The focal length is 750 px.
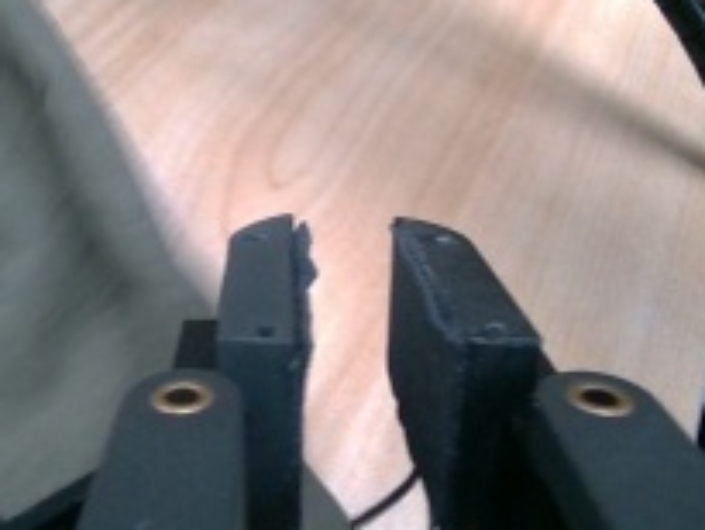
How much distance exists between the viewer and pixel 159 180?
0.615ft

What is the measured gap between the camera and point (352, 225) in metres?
0.202

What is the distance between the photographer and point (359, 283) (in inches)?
7.66

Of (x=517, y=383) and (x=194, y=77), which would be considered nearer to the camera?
(x=517, y=383)

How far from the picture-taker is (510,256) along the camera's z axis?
0.215 metres

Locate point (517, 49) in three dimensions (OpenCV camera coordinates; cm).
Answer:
(5.5, -7.3, 25.6)

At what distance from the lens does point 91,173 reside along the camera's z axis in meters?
0.178

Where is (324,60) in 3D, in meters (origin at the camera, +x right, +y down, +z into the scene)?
(-0.009, -0.062, 0.224)

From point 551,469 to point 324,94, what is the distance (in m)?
0.165

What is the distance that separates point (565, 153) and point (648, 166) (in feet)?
0.102

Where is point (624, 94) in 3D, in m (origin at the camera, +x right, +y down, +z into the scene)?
(0.092, -0.059, 0.264)

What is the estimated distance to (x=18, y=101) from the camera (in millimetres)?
183

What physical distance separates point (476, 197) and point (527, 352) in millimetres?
145

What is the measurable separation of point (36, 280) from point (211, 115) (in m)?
0.066

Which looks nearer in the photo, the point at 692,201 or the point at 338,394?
the point at 338,394

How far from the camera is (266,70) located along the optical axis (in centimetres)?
21.5

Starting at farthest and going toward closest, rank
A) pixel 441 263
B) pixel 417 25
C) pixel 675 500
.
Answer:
pixel 417 25
pixel 441 263
pixel 675 500

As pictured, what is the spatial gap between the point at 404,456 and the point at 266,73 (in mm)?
112

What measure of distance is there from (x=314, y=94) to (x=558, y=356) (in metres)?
0.100

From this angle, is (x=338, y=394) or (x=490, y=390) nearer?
(x=490, y=390)

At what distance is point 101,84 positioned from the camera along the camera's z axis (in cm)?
19.4

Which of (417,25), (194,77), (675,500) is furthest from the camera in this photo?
(417,25)

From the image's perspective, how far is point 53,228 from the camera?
0.175m
